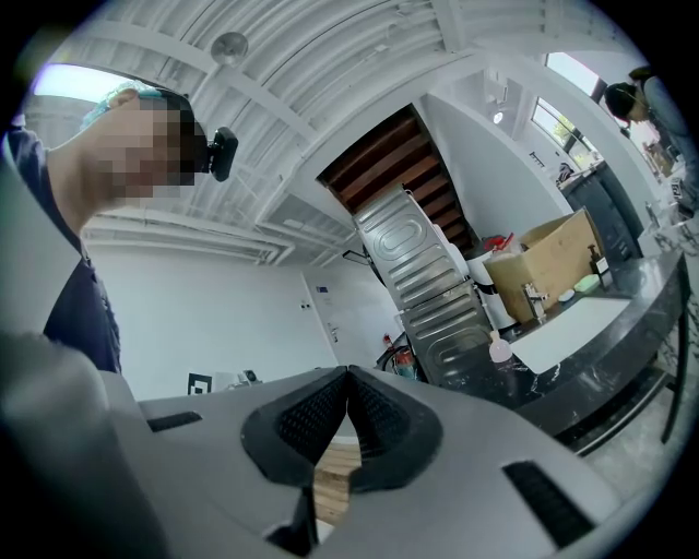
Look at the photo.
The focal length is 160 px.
Q: Depth estimate for pixel x=485, y=213, please. (in feet)
A: 5.1 ft
Q: What's the depth to pixel x=445, y=177? (in feet)
A: 5.4 ft
Q: Is pixel x=216, y=366 nearer to the camera than pixel x=363, y=197, or the other way round?
A: Pixel x=216, y=366
